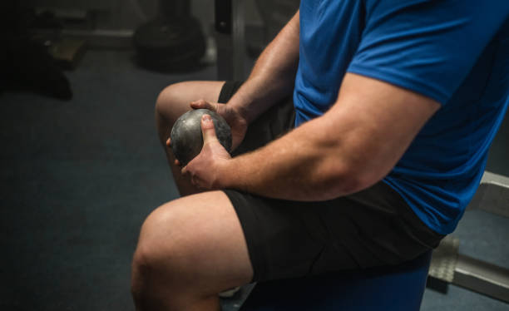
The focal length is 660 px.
Question: wondering how long the gray metal ball near (x=194, y=135) is
In m, please.
Answer: 0.12 m

Question: Checking: how far is the black shorts from my camera right now? In m, please.
Answer: 1.13 m

